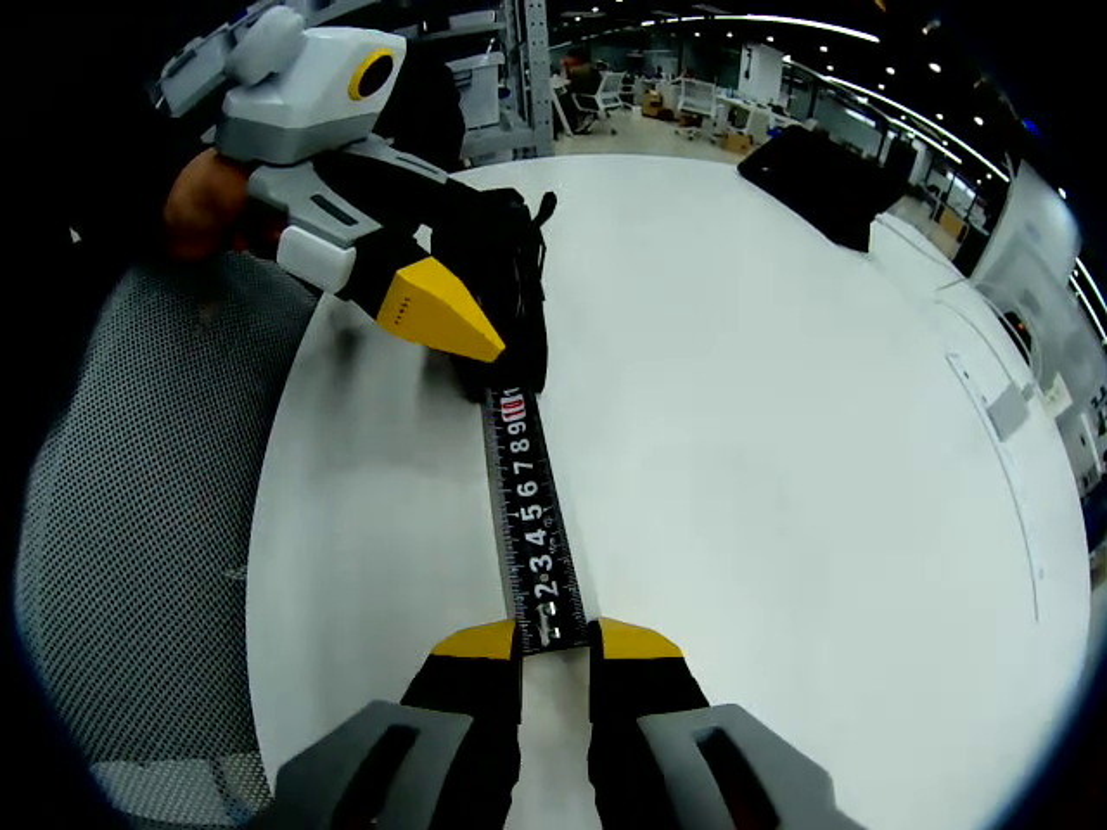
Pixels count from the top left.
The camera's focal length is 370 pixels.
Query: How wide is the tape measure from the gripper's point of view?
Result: 2.2 centimetres
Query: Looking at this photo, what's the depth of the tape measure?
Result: That's 11.4 centimetres.
